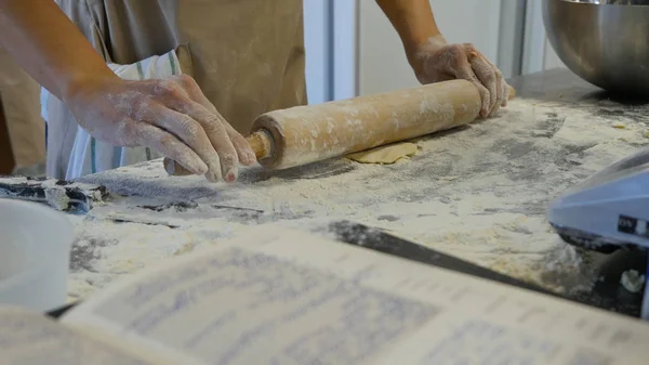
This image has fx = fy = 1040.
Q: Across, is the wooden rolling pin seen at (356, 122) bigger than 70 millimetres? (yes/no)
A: No.
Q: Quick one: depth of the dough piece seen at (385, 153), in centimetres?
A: 107.1
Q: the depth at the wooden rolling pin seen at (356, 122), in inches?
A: 41.6
